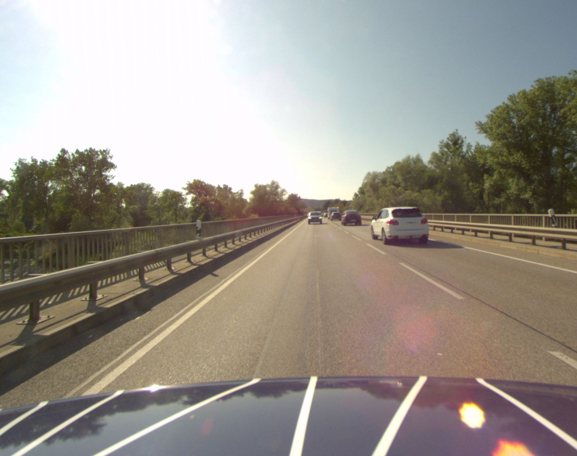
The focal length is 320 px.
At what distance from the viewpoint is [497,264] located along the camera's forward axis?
8808 millimetres

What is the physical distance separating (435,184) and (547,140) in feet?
76.3

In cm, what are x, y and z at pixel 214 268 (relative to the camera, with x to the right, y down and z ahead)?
(-222, 124, 1029)

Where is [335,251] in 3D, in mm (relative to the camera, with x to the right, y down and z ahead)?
(2113, 994, 13901)

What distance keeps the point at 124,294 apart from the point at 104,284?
112 centimetres

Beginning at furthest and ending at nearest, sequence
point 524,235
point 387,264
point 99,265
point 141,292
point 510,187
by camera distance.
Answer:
point 510,187 → point 524,235 → point 387,264 → point 99,265 → point 141,292

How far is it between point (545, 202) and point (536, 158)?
378 inches

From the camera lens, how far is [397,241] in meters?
12.9

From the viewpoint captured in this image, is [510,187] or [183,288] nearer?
[183,288]

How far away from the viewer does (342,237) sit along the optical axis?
2063 centimetres

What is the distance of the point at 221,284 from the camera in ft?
26.3

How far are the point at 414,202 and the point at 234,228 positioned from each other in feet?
113

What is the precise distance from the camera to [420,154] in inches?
2506

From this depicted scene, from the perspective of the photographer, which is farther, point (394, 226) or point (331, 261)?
point (394, 226)

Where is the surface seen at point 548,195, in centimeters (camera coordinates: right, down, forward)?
(5369, -666, 6204)

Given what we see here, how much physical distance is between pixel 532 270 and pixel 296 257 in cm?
735

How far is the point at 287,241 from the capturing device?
19253 mm

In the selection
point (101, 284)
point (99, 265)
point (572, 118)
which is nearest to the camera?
point (101, 284)

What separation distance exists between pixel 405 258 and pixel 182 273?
707cm

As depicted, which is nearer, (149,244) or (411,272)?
(411,272)

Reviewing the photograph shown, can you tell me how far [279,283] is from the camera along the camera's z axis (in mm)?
7846

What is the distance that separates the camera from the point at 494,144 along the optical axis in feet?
212

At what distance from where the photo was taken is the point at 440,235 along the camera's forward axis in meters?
17.1
